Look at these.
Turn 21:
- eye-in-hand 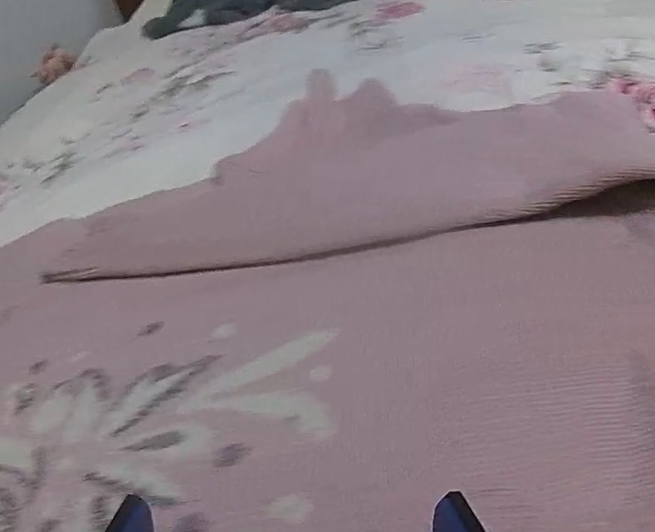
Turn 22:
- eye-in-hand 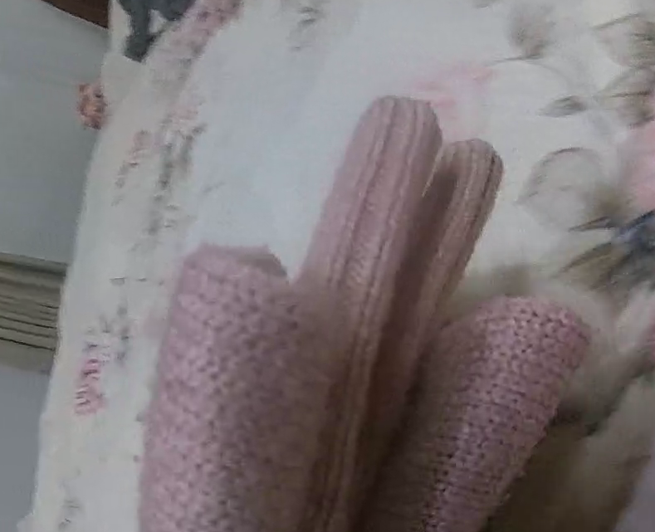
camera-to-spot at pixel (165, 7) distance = 0.950 meters.
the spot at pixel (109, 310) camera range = 0.749 meters.
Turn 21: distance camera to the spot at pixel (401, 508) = 0.149 meters.
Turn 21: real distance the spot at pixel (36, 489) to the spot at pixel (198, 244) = 0.188 meters.
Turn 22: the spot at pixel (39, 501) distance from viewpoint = 0.823 meters.
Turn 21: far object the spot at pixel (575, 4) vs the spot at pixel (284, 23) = The spot at pixel (284, 23).
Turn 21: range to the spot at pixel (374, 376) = 0.198 meters.
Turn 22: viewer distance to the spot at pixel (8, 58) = 1.713 meters.
